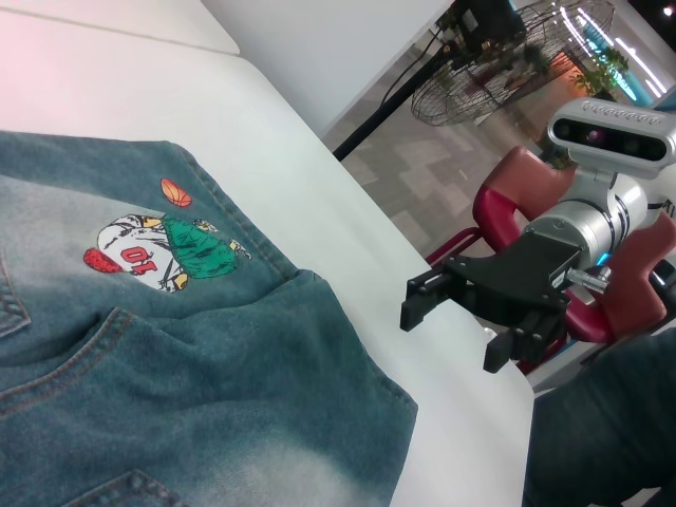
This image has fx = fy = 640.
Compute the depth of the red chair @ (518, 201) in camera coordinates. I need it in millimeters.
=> Close to 1505 mm.
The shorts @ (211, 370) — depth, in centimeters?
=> I'd say 34.1 cm.
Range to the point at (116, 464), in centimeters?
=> The depth is 27.9 cm.
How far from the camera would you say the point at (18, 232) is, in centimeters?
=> That's 32.5 cm.
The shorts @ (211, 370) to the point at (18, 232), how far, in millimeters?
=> Best guess: 119 mm.
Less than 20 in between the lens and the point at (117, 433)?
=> Yep.
